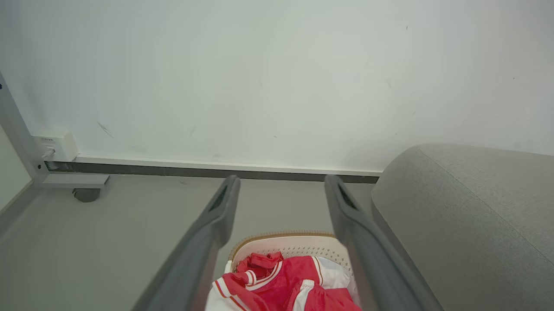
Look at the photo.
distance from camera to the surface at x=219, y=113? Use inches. 26.8in
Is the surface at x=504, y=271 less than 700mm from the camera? yes
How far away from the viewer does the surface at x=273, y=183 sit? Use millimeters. 858mm
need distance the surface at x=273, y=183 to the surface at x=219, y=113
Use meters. 0.347m
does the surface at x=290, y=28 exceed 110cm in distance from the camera no
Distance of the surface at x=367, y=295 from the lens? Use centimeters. 6.0cm
